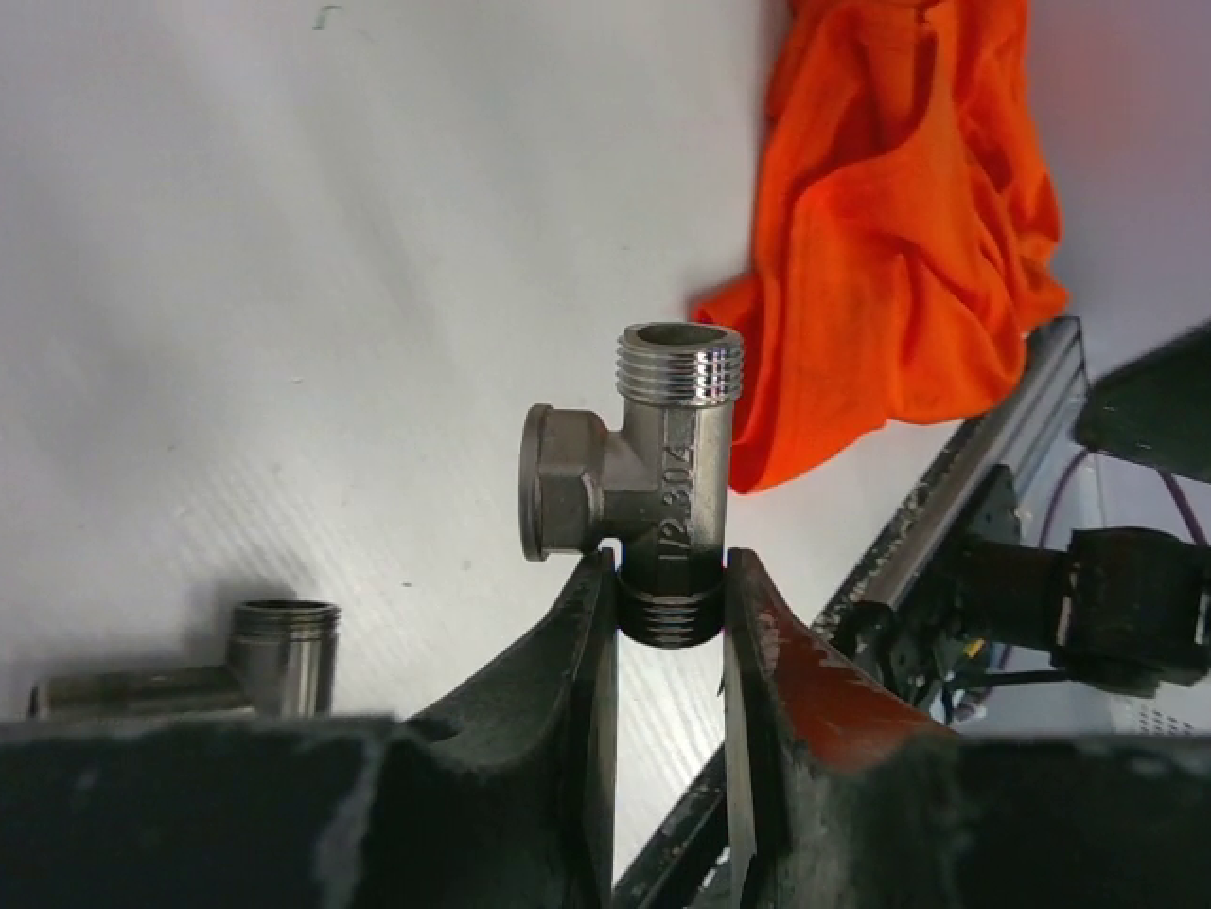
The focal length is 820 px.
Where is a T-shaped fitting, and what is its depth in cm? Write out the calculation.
Pixel: (629, 483)
Edge pixels: (521, 471), (726, 489)
Span in pixels = √((726 − 521)² + (489 − 471)²) = 206 px
Actual span ≈ 3.2 cm
Distance = focal length × actual span / span in pixels = 820 × 3.2 / 206 = 12.7 cm
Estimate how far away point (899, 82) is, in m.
0.35
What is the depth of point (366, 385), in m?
0.23
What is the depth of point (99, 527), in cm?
18.3
